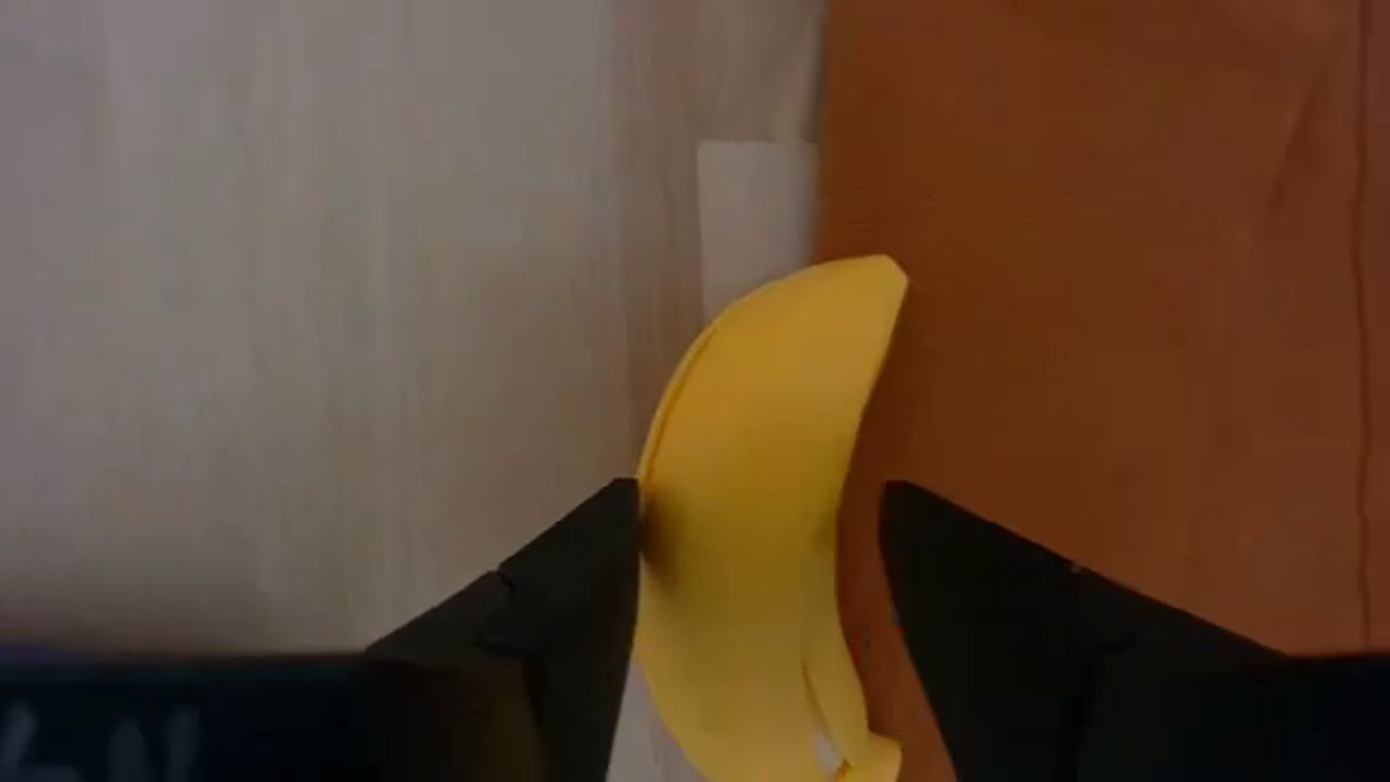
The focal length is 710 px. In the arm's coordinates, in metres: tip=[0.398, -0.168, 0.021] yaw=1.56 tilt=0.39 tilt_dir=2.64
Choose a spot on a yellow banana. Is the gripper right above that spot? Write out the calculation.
Yellow banana: at (761, 437)
Where the gripper would land: (765, 521)
Offset right in the picture: about -0.002 m
Offset up in the picture: about 0.014 m
Picture right, in the arm's axes = (cos(yaw), sin(yaw)) = (cos(1.56), sin(1.56)) = (0.011, 1.000)
Picture up, in the arm's axes = (-sin(yaw), cos(yaw)) = (-1.000, 0.011)
Move = offset right * picture right + offset up * picture up = -0.002 * (0.011, 1.000) + 0.014 * (-1.000, 0.011) = (-0.014, -0.002) m
Goal = tip + move = (0.398, -0.168) + (-0.014, -0.002) = (0.384, -0.170) m
Length of the move = sqrt((-0.014)^2 + (-0.002)^2) = 0.014 m
Lined up (within 0.02 m)? 0.014 < 0.02, so yes
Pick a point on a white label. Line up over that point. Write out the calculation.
White label: at (761, 183)
Where the gripper would land: (765, 521)
Offset right in the picture: about 0.004 m
Offset up in the picture: about 0.057 m
Picture right, in the arm's axes = (cos(yaw), sin(yaw)) = (cos(1.56), sin(1.56)) = (0.011, 1.000)
Picture up, in the arm's axes = (-sin(yaw), cos(yaw)) = (-1.000, 0.011)
Move = offset right * picture right + offset up * picture up = 0.004 * (0.011, 1.000) + 0.057 * (-1.000, 0.011) = (-0.057, 0.005) m
Goal = tip + move = (0.398, -0.168) + (-0.057, 0.005) = (0.341, -0.163) m
Length of the move = sqrt((-0.057)^2 + 0.005^2) = 0.057 m
Lined up to begin with (within 0.02 m)? 0.057 >= 0.02, so no
